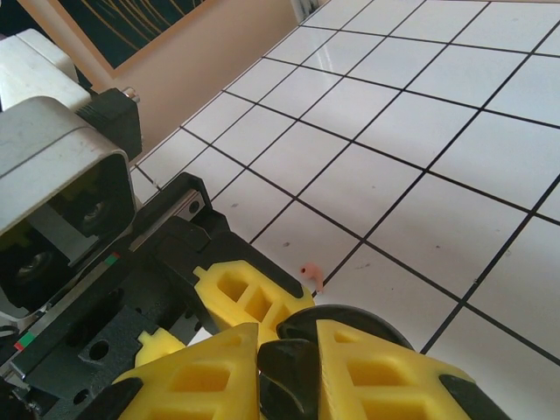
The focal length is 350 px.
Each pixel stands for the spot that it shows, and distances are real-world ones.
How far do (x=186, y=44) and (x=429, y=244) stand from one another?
0.547 meters

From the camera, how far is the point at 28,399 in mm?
116

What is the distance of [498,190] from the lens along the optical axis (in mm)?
310

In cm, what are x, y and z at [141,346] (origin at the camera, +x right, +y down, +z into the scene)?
(-4.3, 4.1, 10.7)

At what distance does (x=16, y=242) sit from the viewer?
70 mm

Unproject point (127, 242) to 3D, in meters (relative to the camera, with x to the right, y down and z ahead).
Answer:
(-0.057, 0.011, 0.130)

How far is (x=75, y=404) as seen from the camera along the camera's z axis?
0.399 feet

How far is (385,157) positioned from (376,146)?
0.81 inches

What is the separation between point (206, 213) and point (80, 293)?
0.203 feet

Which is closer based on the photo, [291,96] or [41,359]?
[41,359]

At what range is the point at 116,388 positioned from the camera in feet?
0.199

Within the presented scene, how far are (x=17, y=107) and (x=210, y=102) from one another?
22.16 inches

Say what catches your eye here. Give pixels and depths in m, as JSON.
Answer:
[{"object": "counter", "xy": [420, 193], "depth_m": 0.338}]

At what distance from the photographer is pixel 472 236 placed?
0.294 meters

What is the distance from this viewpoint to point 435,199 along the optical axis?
32.9 centimetres

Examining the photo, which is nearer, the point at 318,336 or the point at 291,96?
the point at 318,336

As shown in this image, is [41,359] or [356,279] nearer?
[41,359]

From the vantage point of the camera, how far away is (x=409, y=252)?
0.307 meters
